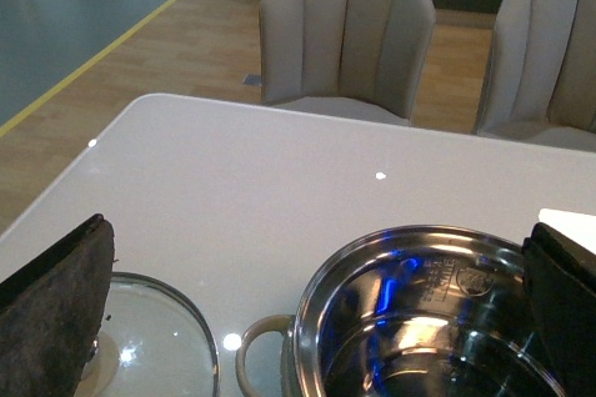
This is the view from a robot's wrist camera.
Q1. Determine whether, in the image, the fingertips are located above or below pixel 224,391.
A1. above

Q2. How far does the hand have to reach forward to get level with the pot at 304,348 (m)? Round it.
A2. approx. 0.13 meters

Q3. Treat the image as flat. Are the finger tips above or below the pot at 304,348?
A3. above

